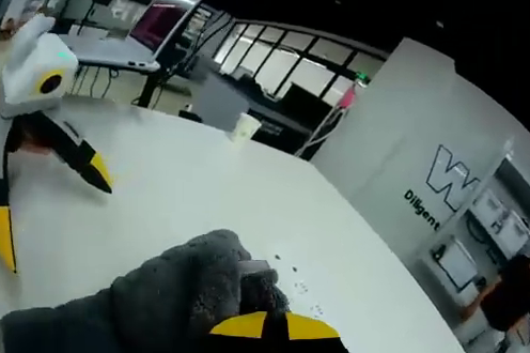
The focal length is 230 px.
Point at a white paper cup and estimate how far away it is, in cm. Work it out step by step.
Pixel: (247, 125)
Endpoints: (238, 143), (252, 116)
Apparent size = √((252 - 238)² + (143 - 116)²) = 30 px
Actual size ≈ 8.8 cm
Distance = focal length × actual size / apparent size = 230 × 8.8 / 30 = 67.5 cm
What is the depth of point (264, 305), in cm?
11.4
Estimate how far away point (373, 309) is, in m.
0.382
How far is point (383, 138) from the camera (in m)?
2.238
